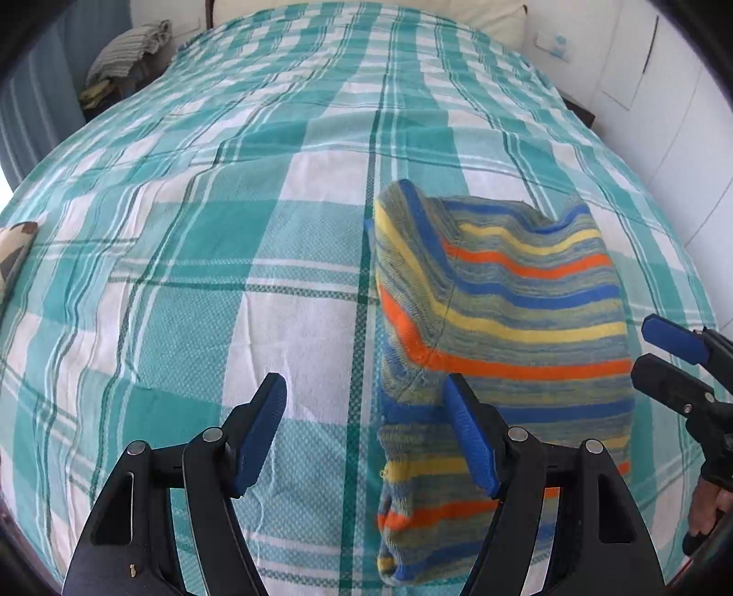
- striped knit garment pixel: column 495, row 321
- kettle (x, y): Can't see any kettle.
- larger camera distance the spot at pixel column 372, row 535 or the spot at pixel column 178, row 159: The spot at pixel column 178, row 159.
